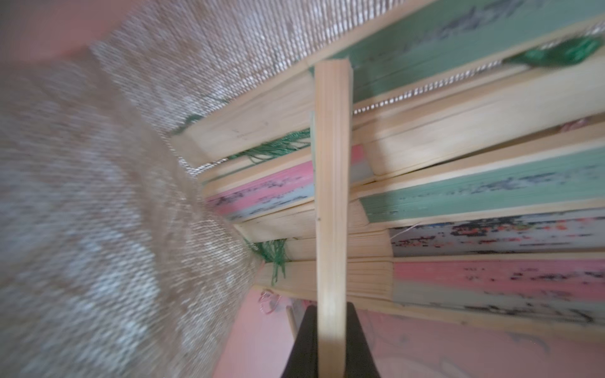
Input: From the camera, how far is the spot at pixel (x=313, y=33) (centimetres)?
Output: 7.7 centimetres.
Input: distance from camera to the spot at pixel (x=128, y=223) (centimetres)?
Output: 7.7 centimetres.
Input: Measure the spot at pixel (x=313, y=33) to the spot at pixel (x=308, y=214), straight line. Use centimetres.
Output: 8.0 centimetres.
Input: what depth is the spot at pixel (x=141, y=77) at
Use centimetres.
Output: 9.5 centimetres.
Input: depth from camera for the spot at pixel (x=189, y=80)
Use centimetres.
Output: 9.5 centimetres.
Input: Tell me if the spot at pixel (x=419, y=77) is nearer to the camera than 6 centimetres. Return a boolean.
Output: False
